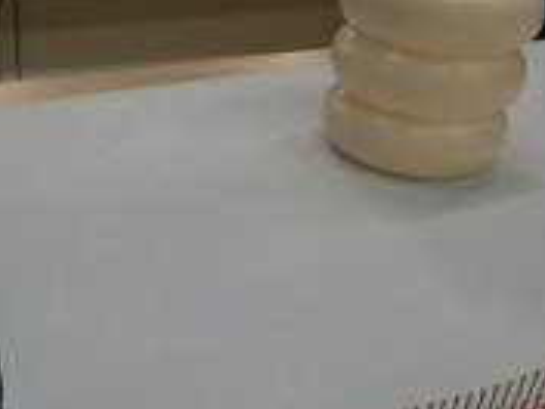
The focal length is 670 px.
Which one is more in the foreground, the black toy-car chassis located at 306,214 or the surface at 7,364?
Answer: I don't see any black toy-car chassis in this image.
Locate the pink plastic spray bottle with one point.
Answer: I can't answer that: there isn't a pink plastic spray bottle in the photo.
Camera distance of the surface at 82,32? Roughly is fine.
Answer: Looks like 159 cm.
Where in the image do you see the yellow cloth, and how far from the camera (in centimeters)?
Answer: I can't tell, because I don't see any yellow cloth.
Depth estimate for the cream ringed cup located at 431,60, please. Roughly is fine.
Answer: I'd estimate 33 cm.
